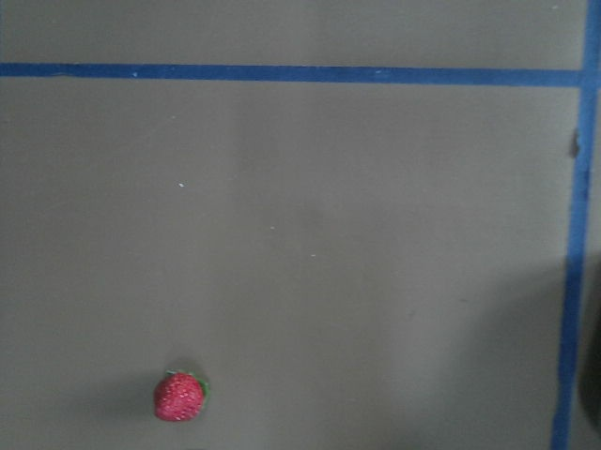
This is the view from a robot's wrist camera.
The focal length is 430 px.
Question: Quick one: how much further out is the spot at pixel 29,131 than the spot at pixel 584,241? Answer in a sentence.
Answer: The difference in camera distance, the spot at pixel 29,131 minus the spot at pixel 584,241, is 2.2 inches.

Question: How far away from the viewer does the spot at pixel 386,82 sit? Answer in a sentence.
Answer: The camera sees the spot at pixel 386,82 at a depth of 10.7 inches.

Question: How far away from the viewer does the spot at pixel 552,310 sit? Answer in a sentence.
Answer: The camera sees the spot at pixel 552,310 at a depth of 10.4 inches.

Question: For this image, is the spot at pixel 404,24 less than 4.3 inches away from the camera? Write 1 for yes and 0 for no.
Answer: 0

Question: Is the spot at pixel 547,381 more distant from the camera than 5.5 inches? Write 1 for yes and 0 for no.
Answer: 1

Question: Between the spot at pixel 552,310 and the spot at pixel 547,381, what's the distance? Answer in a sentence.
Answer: The segment joining the spot at pixel 552,310 and the spot at pixel 547,381 has a length of 1.7 inches.

